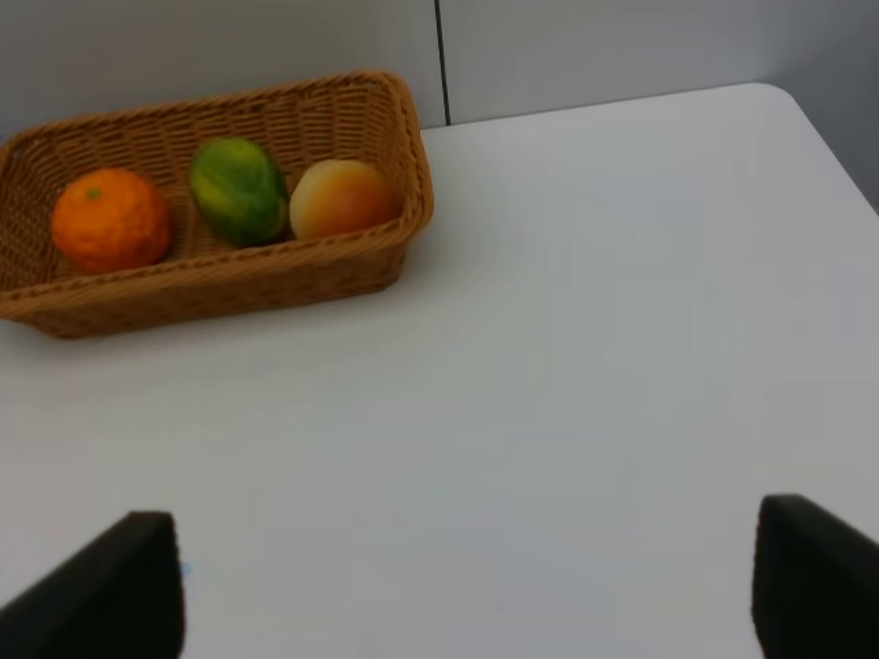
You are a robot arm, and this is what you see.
**Exercise: find the lateral displacement from the fingertips to the tan basket @ (206, 280). No need to be exact.**
For the fingers to line up with the tan basket @ (206, 280), the hand should shift 14 centimetres left.

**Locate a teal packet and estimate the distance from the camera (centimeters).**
I can't spot any teal packet.

